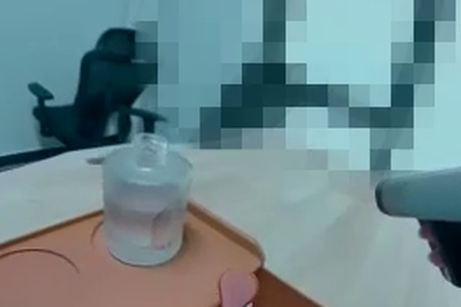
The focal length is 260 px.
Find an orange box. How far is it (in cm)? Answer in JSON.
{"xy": [11, 306], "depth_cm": 13.4}
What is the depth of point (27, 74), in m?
1.471
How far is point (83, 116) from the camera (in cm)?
130.6
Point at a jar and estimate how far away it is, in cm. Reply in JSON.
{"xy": [146, 200], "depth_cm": 17.1}
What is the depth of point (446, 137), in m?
1.098
